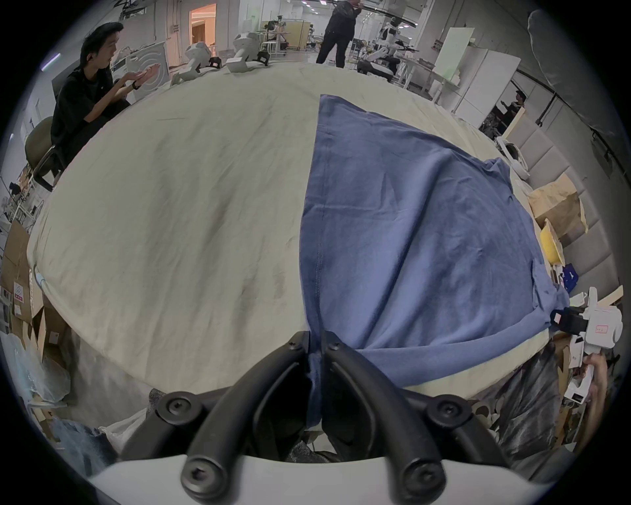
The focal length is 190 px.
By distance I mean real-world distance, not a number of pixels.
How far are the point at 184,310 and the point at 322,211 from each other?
0.497 ft

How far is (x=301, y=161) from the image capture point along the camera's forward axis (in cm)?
19.9

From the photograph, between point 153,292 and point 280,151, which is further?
point 280,151

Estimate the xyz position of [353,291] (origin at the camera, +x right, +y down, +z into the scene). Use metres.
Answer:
(0.033, 0.033, 0.157)

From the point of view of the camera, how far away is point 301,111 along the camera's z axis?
0.869ft

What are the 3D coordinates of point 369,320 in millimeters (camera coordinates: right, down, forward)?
(45, 56, 147)

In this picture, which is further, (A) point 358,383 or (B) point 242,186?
(B) point 242,186

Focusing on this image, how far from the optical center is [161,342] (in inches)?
4.23

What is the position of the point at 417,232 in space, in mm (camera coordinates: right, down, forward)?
(116, -24, 192)

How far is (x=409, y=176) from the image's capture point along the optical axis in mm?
229

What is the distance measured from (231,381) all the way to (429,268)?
209 millimetres

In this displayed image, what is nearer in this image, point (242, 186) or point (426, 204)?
point (242, 186)

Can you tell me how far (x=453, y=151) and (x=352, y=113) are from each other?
9.45 inches

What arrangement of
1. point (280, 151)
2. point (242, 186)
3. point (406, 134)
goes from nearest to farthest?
point (242, 186), point (280, 151), point (406, 134)

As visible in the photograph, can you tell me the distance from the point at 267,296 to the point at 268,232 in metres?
0.055

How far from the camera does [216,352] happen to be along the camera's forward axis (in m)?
0.116

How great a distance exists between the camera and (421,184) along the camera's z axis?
0.220 meters

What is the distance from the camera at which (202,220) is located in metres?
0.148

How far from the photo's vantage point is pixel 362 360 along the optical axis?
2.94 inches

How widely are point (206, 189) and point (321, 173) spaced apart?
12.5 cm

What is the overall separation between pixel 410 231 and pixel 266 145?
200 millimetres

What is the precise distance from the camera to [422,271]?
17.2 cm

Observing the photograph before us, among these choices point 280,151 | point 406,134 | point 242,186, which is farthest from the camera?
point 406,134
